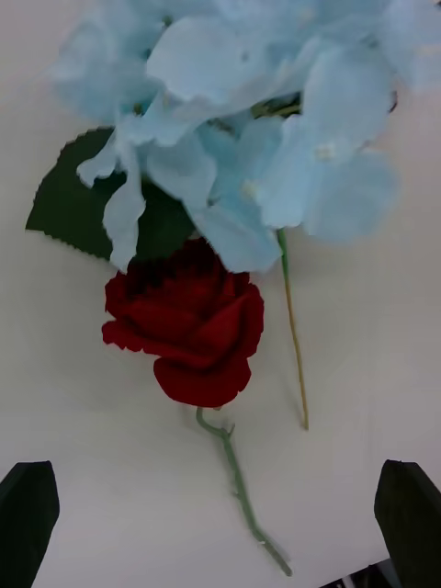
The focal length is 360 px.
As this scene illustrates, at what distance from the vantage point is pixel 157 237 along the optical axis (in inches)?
5.77

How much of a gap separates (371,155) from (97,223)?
11.5 centimetres

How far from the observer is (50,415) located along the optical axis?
0.224m

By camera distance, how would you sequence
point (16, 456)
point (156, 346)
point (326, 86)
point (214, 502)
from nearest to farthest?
1. point (326, 86)
2. point (156, 346)
3. point (16, 456)
4. point (214, 502)

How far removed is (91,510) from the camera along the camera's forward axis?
249mm

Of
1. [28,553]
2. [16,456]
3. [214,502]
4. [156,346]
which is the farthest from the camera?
[214,502]

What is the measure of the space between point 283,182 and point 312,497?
0.285 meters

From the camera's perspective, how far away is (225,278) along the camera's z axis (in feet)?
0.591

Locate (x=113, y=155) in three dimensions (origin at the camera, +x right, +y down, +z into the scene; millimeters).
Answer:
(-44, -58, 149)

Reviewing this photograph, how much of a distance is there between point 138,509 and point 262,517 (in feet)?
0.338

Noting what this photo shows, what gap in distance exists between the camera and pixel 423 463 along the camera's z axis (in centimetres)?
32.5

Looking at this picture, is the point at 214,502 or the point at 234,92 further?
the point at 214,502

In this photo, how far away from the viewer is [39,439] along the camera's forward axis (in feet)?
0.742

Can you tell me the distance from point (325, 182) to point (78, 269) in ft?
0.479

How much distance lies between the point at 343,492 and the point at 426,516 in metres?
0.271

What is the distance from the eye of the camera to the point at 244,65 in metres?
0.107

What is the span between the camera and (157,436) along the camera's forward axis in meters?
0.247

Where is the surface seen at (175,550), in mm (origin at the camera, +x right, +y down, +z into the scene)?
(-33, 200, 278)

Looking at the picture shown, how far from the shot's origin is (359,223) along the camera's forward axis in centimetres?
13.5

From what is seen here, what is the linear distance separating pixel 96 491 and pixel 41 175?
20.8 centimetres

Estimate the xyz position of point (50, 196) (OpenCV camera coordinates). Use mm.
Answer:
(-81, -48, 173)

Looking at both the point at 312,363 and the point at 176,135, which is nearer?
the point at 176,135

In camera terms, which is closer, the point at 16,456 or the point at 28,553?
the point at 28,553
